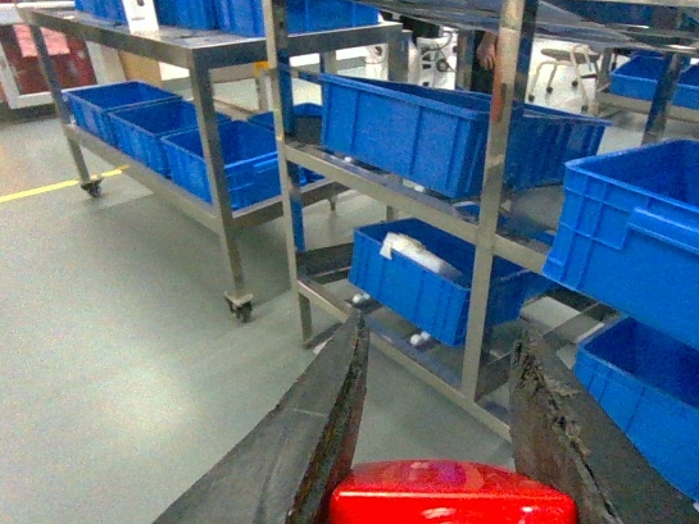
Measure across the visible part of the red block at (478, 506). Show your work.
Physical size ≈ 3.3 cm
Endpoints: (328, 506), (575, 506)
Apparent size = 575 − 328 = 247 px
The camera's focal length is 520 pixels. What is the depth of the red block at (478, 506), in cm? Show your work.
Depth = focal length × physical size / apparent size = 520 × 3.3 / 247 = 6.9 cm
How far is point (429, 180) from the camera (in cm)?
104.4
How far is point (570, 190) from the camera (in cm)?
66.3
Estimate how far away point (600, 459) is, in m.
0.067
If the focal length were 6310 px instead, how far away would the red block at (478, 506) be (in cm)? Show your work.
Depth = focal length × physical size / apparent size = 6310 × 3.3 / 247 = 84.3 cm
